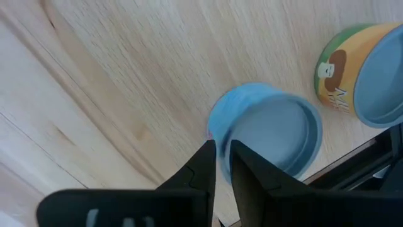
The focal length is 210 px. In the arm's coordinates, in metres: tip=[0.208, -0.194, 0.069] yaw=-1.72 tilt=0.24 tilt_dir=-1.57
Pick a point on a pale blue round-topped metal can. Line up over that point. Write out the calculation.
Pale blue round-topped metal can: at (271, 135)
Spot straight below the gripper: (209, 129)
Gap right in the picture ~ 0.036 m
Gap up in the picture ~ -0.001 m
Picture right, in the arm's axes = (cos(yaw), sin(yaw)) = (cos(-1.72), sin(-1.72)) = (-0.149, -0.989)
Picture up, in the arm's axes = (-sin(yaw), cos(yaw)) = (0.989, -0.149)
Move = gap right * picture right + gap up * picture up = 0.036 * (-0.149, -0.989) + (-0.001) * (0.989, -0.149) = (-0.006, -0.035) m
New position = tip + move = (0.208, -0.194) + (-0.006, -0.035) = (0.202, -0.229) m
Distance to move = sqrt((-0.006)**2 + (-0.035)**2) = 0.036 m
Lined up before moving (within 0.02 m)? 0.036 >= 0.02, so no
